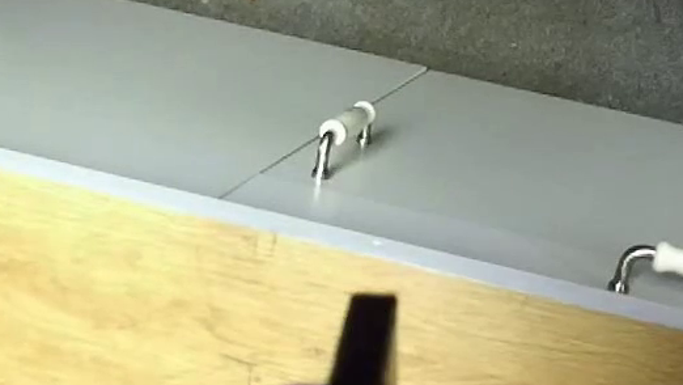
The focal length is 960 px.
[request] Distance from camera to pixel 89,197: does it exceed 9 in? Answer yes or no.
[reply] Yes.
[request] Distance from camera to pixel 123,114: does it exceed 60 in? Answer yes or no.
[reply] No.
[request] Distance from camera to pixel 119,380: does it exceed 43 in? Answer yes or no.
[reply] No.
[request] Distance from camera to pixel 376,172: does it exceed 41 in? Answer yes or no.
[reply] No.
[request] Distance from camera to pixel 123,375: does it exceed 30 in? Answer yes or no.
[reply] No.
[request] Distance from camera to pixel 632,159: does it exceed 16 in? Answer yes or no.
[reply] Yes.
